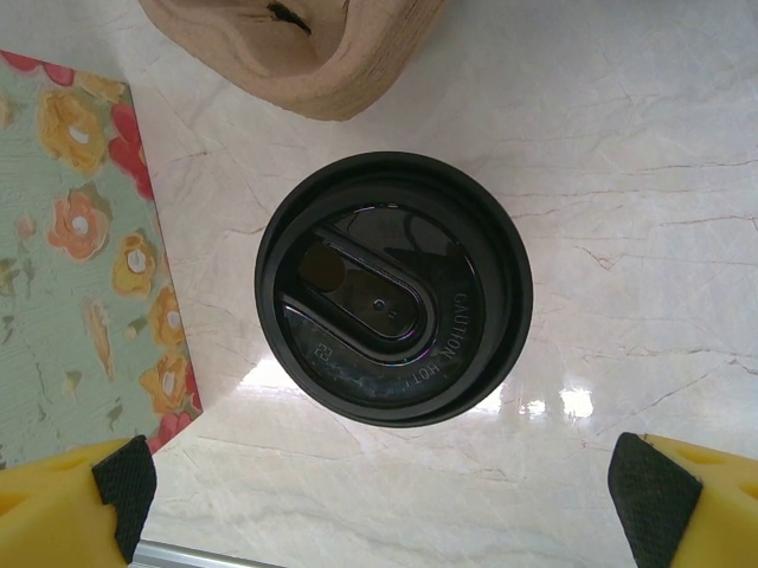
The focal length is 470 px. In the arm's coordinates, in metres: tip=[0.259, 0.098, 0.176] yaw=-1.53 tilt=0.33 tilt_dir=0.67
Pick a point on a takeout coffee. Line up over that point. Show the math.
Takeout coffee: pixel (393, 290)
Spot straight below the gripper: (412, 372)
Gap right in the image ≈ -0.005 m
Gap up in the image ≈ 0.025 m
Image right, in the arm's axes = (cos(yaw), sin(yaw)) = (cos(-1.53), sin(-1.53)) = (0.041, -0.999)
Image up, in the arm's axes = (-sin(yaw), cos(yaw)) = (0.999, 0.041)
Move = gap right × image right + gap up × image up = -0.005 × (0.041, -0.999) + 0.025 × (0.999, 0.041) = (0.025, 0.006) m
Target = tip + move = (0.259, 0.098) + (0.025, 0.006) = (0.284, 0.104) m
Distance to move = √(0.025² + 0.006²) = 0.026 m
Lined up to begin with (within 0.02 m)? 0.026 ≥ 0.02, so no
